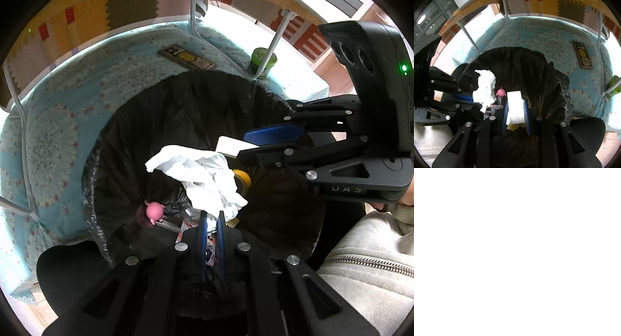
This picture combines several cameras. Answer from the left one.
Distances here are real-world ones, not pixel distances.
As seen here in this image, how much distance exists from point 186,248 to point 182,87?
125mm

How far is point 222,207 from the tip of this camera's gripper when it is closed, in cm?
2.1

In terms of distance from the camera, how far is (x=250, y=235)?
0.725ft

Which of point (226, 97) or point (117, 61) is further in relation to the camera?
point (117, 61)

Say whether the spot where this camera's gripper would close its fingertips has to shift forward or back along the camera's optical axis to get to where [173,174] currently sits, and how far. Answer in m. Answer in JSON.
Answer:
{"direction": "back", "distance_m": 0.029}

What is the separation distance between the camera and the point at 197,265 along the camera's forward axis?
0.227 feet

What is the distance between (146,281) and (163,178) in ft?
0.54

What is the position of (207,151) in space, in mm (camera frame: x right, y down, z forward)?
(-3, -18, 111)

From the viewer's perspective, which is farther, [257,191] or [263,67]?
[263,67]

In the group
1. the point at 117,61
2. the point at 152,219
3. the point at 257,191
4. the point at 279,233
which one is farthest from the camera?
the point at 117,61

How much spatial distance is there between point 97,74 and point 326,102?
45.6 cm

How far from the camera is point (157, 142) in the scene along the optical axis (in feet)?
0.49

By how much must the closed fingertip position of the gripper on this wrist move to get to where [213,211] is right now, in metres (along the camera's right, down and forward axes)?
(0.002, -0.011, -0.022)

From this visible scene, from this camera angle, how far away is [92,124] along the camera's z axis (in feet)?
0.76

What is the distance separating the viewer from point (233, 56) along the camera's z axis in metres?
0.41

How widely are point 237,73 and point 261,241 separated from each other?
16.90 inches

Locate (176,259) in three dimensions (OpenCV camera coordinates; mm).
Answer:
(-17, 40, 69)

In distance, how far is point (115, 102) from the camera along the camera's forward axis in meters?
0.25

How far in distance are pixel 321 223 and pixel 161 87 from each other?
0.21 m

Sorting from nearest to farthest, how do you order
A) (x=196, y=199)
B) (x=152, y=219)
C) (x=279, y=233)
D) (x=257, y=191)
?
(x=196, y=199) < (x=279, y=233) < (x=152, y=219) < (x=257, y=191)

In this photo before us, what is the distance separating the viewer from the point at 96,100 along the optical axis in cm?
24.0

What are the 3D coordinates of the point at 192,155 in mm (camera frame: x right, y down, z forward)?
(-12, -14, 105)

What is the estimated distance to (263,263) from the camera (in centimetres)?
6.3

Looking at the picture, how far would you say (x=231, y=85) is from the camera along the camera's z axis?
14.2 centimetres

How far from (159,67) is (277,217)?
0.40m

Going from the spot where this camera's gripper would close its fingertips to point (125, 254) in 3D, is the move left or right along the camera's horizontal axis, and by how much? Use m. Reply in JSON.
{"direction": "left", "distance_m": 0.062}

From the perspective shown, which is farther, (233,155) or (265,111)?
(265,111)
